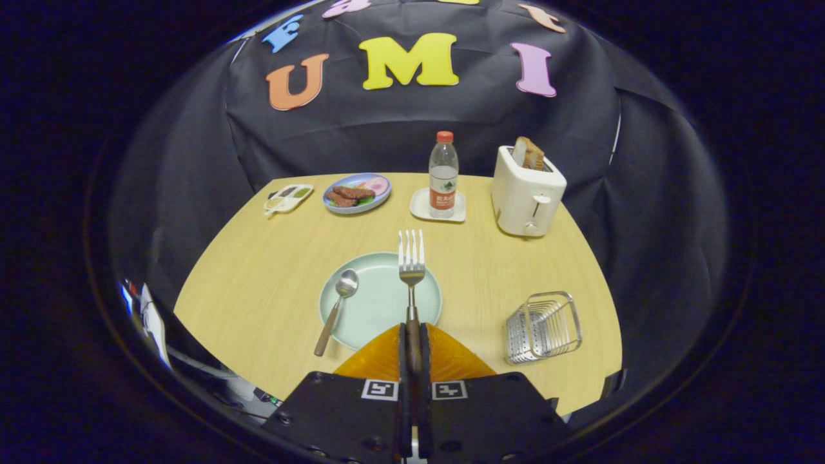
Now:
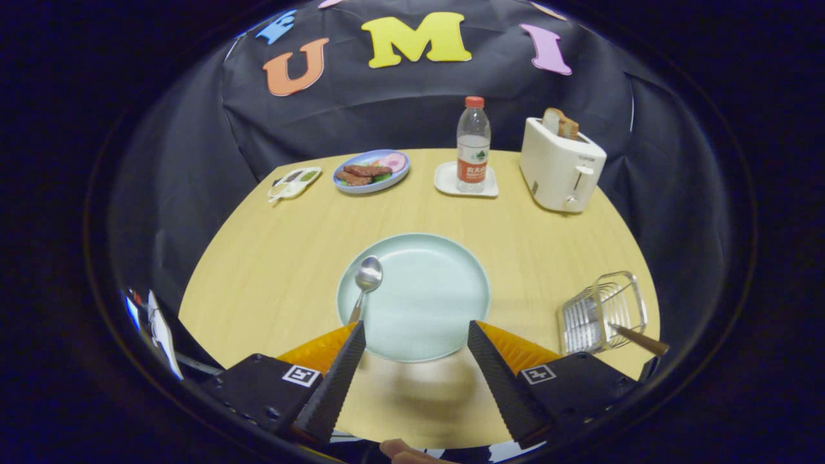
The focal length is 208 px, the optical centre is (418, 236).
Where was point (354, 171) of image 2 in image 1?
[341, 192]
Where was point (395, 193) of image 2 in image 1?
[375, 215]
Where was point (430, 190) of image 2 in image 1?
[406, 214]
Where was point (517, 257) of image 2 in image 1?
[473, 275]
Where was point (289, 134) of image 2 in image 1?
[286, 148]
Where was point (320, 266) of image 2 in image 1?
[307, 275]
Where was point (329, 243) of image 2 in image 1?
[316, 256]
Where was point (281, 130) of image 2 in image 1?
[279, 144]
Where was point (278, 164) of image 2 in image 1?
[274, 176]
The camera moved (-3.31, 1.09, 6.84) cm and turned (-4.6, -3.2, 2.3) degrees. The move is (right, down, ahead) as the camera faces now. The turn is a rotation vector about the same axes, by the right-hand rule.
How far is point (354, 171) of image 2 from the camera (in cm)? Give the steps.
Match in image 1: (341, 192)
Lens distortion: too large to triangulate
Depth ≈ 50.5 cm
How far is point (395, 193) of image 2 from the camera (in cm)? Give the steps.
Match in image 1: (375, 215)
Lens distortion: small
Corrected for the turn = (375, 215) rotated by (4.6, 3.2, -2.3) degrees = (385, 200)
Disparity in x = 385 - 395 = -10 px
Pixels from centre = 385 - 418 = -33 px
Depth = (focal length * move right - pixels from centre * move ahead) / disparity = (208 * (-3.31) - (-33) * 6.84) / (-10) = (-688.48 - (-225.72)) / (-10) = -462.76 / (-10) = 46.3 cm
